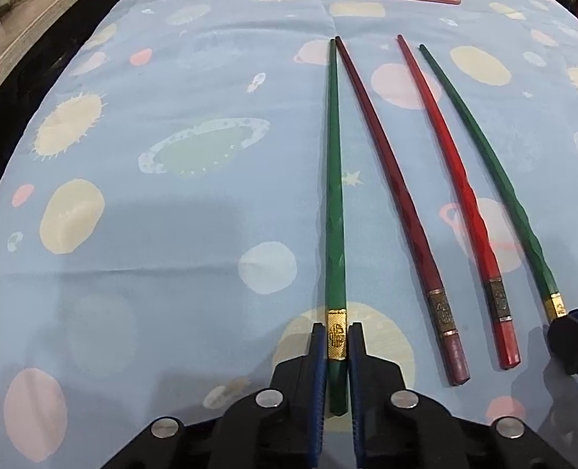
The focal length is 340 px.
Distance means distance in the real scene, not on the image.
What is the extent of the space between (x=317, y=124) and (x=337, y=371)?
0.424 feet

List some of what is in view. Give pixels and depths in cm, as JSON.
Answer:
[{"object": "bright red chopstick", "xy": [467, 202], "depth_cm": 15.0}, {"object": "dark red chopstick", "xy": [392, 183], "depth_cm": 15.9}, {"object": "blue patterned tablecloth", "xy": [170, 228], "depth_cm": 15.7}]

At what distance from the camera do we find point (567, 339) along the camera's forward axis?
0.103m

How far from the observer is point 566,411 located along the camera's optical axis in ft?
0.324

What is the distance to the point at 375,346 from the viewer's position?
125 mm

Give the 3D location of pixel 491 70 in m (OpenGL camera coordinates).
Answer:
(0.152, 0.131, -0.209)

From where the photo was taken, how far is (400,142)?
0.174 metres

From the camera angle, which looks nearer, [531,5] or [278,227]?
[278,227]

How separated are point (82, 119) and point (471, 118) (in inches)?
10.32

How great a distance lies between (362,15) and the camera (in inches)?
9.76

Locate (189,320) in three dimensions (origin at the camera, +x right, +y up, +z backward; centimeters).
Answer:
(-4.2, -3.5, -13.5)

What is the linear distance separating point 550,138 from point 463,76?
7.6 centimetres

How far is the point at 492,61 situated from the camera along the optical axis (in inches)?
8.52

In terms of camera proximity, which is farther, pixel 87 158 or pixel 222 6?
pixel 222 6

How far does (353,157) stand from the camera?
0.558 feet

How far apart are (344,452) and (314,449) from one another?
2.29 inches

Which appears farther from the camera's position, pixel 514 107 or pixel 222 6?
pixel 222 6

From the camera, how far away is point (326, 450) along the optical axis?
4.23 inches
